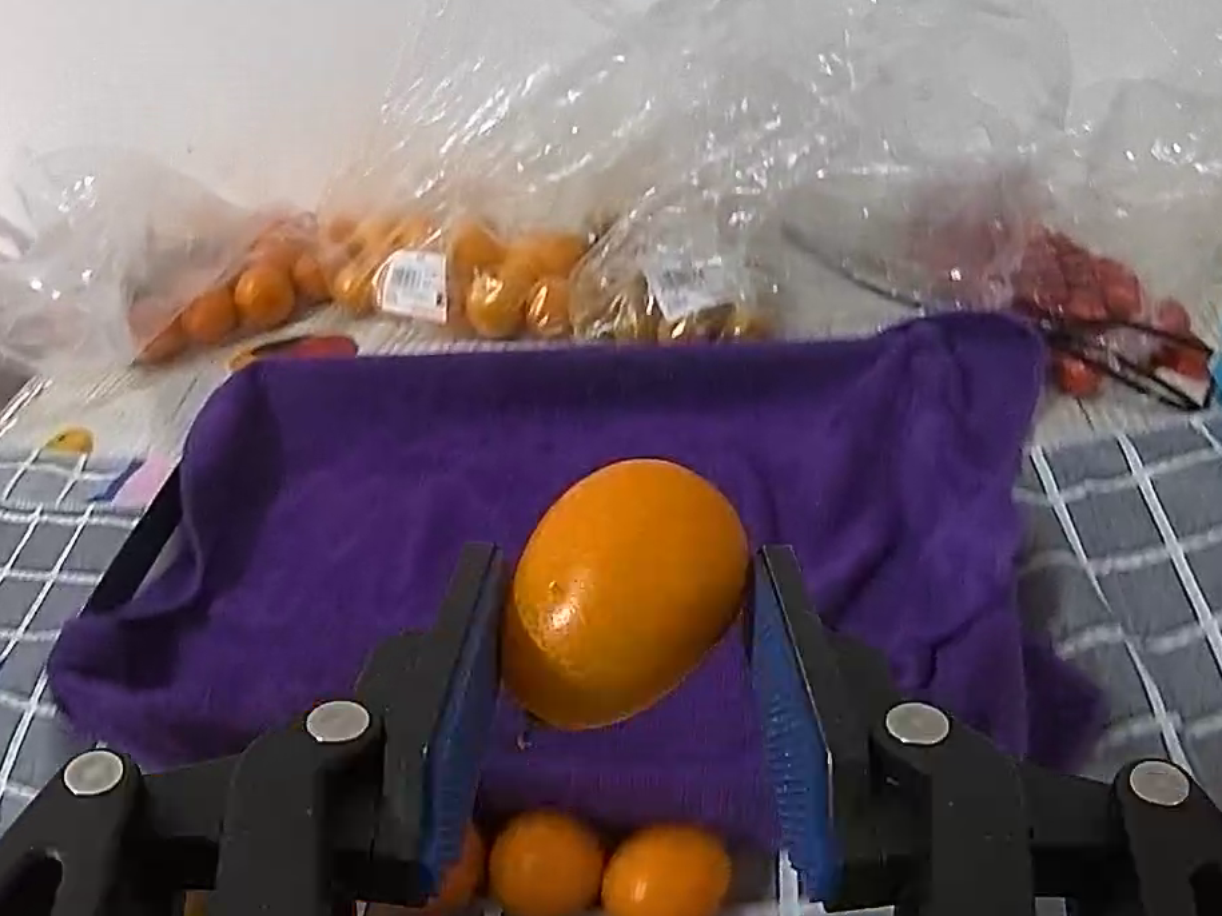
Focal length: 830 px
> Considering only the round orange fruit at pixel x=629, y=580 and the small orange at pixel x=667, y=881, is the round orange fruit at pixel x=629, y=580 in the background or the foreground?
The foreground
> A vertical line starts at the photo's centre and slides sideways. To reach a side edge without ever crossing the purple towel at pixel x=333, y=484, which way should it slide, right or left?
Right
